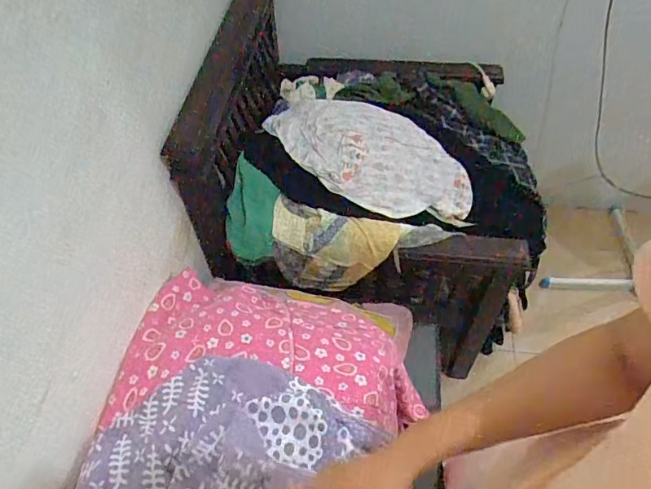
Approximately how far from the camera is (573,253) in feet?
5.121

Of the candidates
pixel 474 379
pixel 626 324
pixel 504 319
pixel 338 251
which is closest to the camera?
pixel 626 324

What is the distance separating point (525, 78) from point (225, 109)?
2.436 feet

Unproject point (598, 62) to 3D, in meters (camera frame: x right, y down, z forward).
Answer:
(0.660, -0.441, 1.192)

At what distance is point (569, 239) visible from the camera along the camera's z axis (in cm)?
165.5

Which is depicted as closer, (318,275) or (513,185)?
(318,275)

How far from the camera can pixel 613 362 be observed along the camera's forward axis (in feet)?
1.306

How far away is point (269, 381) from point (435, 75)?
0.846m

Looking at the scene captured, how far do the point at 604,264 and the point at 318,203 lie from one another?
103.8 centimetres

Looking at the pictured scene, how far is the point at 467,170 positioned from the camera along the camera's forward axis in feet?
3.755

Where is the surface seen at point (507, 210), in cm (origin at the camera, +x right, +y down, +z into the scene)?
(41.7, -7.8, 113.2)

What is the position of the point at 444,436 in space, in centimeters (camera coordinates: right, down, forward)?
(10.5, 16.9, 43.3)

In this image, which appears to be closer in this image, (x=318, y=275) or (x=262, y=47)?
(x=318, y=275)

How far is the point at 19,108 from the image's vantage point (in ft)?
2.175

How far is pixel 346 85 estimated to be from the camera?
4.137 ft

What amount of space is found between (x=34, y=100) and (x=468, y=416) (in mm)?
660

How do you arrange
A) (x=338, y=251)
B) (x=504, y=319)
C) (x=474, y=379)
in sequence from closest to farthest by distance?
(x=338, y=251), (x=504, y=319), (x=474, y=379)

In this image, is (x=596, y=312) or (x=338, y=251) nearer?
(x=338, y=251)

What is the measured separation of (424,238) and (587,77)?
69.5cm

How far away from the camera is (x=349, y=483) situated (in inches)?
17.68

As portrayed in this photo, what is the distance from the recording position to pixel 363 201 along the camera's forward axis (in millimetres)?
1031

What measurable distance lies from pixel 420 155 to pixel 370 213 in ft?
0.609

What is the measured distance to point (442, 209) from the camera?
42.74 inches
